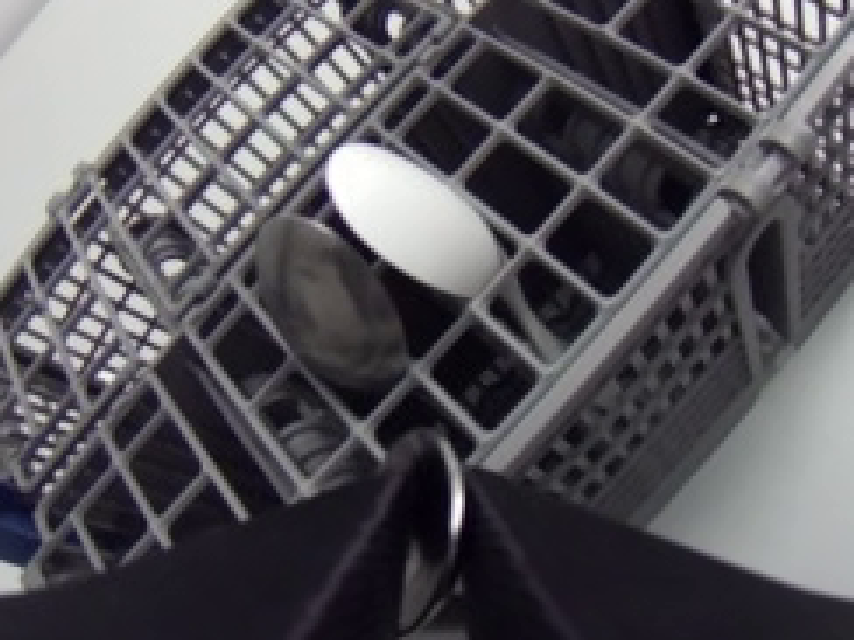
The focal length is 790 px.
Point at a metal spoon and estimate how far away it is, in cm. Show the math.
Pixel: (323, 299)
Edge pixels: (274, 218), (381, 387)
Span in pixels = √((381 − 274)² + (387 − 218)²) = 200 px
True span ≈ 3.4 cm
Distance = focal length × true span / span in pixels = 790 × 3.4 / 200 = 13.4 cm
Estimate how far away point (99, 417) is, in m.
0.16
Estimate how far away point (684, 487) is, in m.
0.22
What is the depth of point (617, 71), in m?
0.15
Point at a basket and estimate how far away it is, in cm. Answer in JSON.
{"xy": [596, 29], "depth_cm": 14.5}
